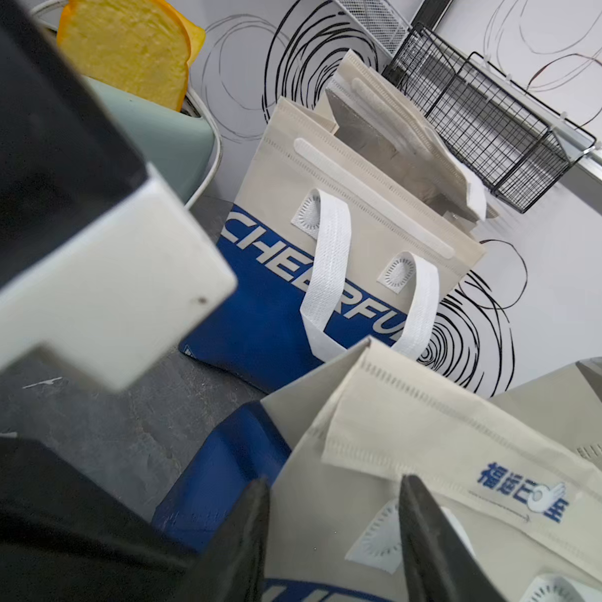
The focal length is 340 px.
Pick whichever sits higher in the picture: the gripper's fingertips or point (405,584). the gripper's fingertips
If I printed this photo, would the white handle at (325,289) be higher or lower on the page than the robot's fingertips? higher
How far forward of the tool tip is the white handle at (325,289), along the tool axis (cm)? 14.3 centimeters
